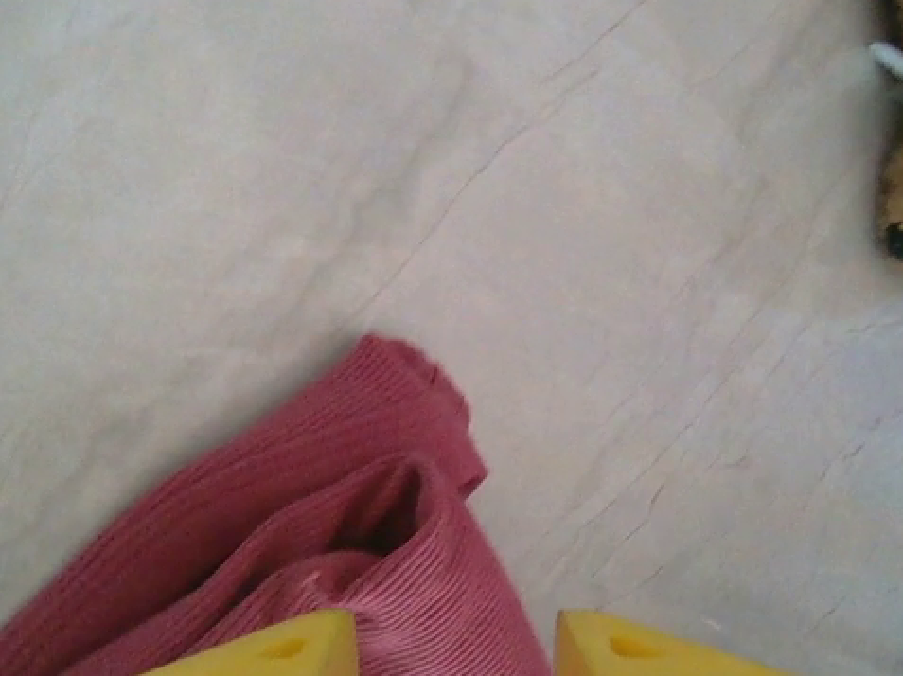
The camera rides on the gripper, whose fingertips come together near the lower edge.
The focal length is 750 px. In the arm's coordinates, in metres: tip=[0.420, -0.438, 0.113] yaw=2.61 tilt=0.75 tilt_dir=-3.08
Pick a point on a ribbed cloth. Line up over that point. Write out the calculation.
Ribbed cloth: pixel (330, 536)
Going straight down, the gripper lands at: (250, 533)
Offset right in the picture ≈ 0.017 m
Offset up in the picture ≈ -0.004 m
Picture right, in the arm's axes = (cos(yaw), sin(yaw)) = (cos(2.61), sin(2.61)) = (-0.862, 0.507)
Picture up, in the arm's axes = (-sin(yaw), cos(yaw)) = (-0.507, -0.862)
Move = offset right * picture right + offset up * picture up = 0.017 * (-0.862, 0.507) + (-0.004) * (-0.507, -0.862) = (-0.013, 0.012) m
Goal = tip + move = (0.420, -0.438) + (-0.013, 0.012) = (0.407, -0.426) m
Length of the move = sqrt((-0.013)^2 + 0.012^2) = 0.018 m
Lined up before the move (within 0.02 m)? 0.018 < 0.02, so yes
